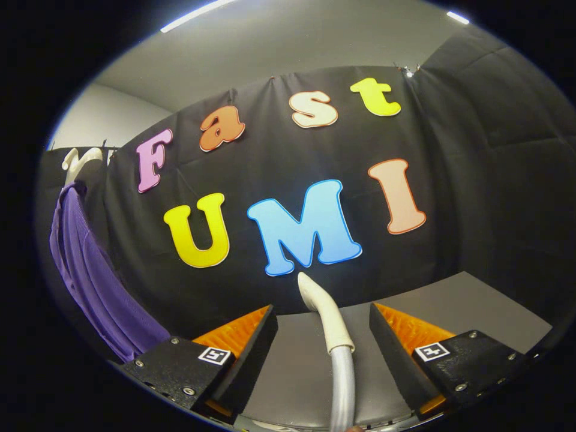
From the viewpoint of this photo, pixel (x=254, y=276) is 68.0cm away.
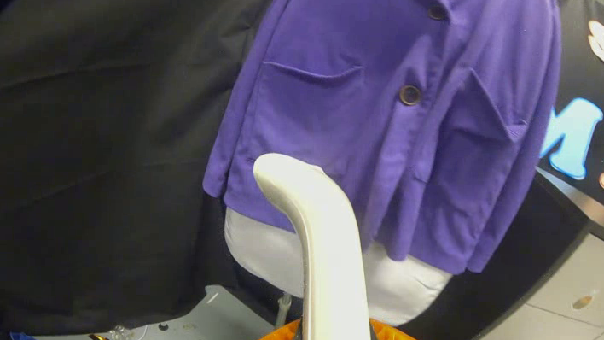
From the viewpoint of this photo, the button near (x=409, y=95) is 25.6cm away.
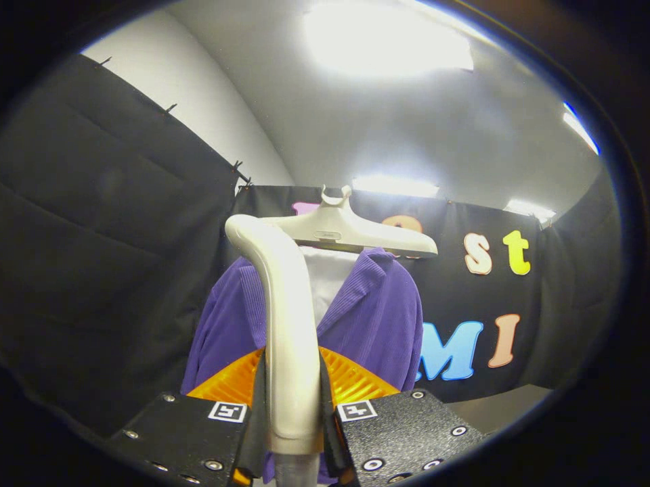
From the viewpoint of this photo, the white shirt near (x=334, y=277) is 34.5cm away.
